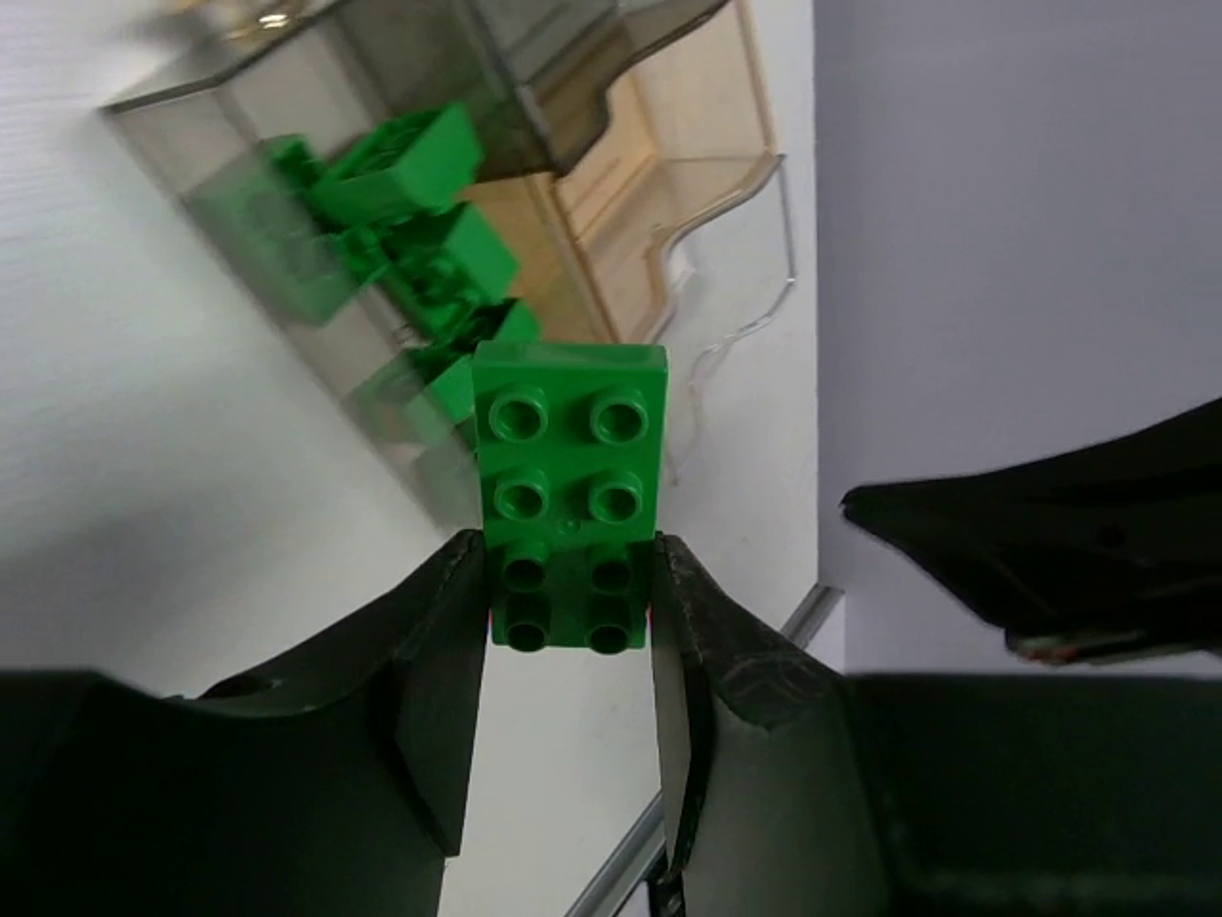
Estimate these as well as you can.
With scissors working down from the picture's top, which of the green lego at [569, 415] or the green brick at [294, 266] do they reach first?
the green brick
In an unmirrored copy of the camera image, which side of the green brick at [294, 266] would the green lego at [569, 415] appear on: left or right?
right
Facing the same way as the lens, would the green brick at [294, 266] be off to your right or left?
left
Measuring in pixels up from the bottom edge of the photo, is the green brick at [294, 266] at a lesser height than the green lego at [569, 415]?
no
